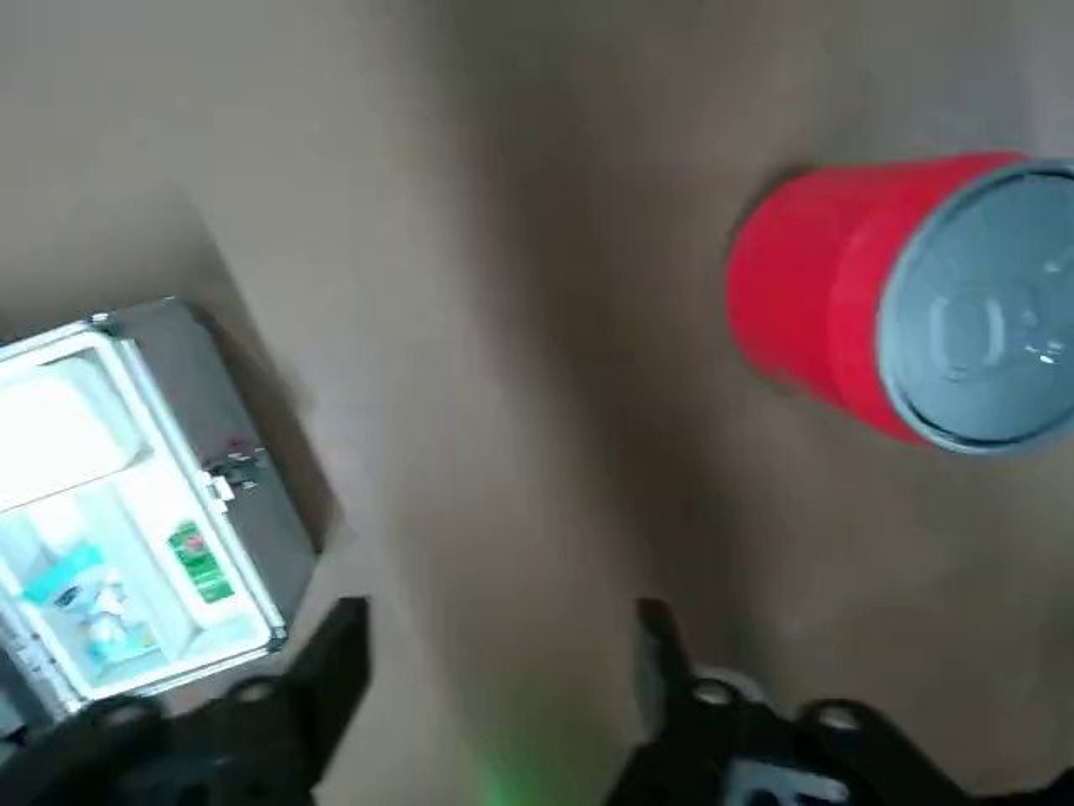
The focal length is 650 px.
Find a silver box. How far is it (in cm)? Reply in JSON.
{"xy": [126, 504], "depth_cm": 44.3}
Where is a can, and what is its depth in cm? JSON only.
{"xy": [839, 318], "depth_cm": 37.9}
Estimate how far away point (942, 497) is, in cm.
62.9
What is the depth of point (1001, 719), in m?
0.718
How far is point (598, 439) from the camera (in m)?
0.569
